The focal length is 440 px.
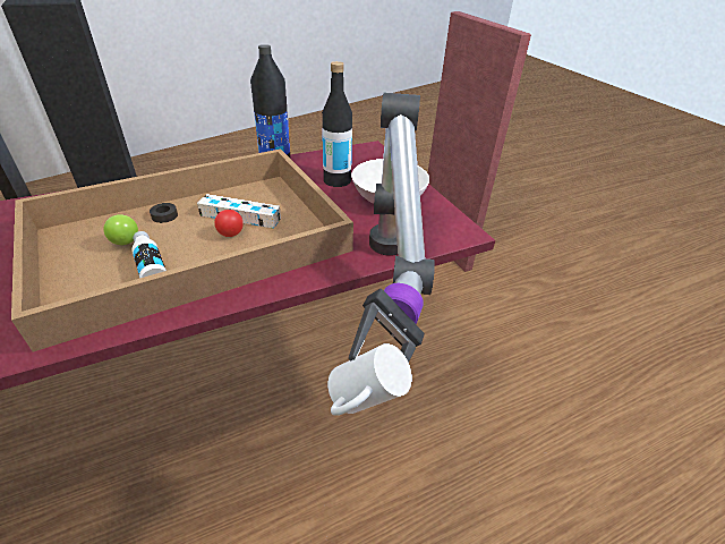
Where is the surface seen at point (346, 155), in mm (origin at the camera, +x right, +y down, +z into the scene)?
(-42, -300, 1134)

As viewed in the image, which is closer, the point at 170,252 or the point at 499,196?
the point at 170,252

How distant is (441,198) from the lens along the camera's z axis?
1.154m

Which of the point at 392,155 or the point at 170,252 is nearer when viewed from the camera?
the point at 392,155

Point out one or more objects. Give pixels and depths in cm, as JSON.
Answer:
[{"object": "mug", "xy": [369, 380], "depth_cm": 55.5}, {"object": "bottle", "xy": [337, 132], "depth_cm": 108.5}, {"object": "box", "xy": [244, 209], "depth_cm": 100.7}]

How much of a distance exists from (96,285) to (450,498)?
1133 mm

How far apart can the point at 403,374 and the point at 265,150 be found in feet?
2.771

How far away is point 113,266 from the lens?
2.915 ft

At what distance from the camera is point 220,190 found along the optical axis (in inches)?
44.79

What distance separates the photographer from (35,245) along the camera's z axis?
0.914m

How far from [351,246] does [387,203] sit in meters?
0.132

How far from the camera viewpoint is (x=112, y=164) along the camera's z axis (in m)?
1.890

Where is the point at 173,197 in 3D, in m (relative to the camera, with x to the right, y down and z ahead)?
(-0.469, -0.184, 1.092)

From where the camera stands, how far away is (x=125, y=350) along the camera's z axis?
29.61 inches

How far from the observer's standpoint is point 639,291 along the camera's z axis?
2114mm

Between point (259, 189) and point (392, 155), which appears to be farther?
point (259, 189)

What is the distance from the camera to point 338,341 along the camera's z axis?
180.1cm
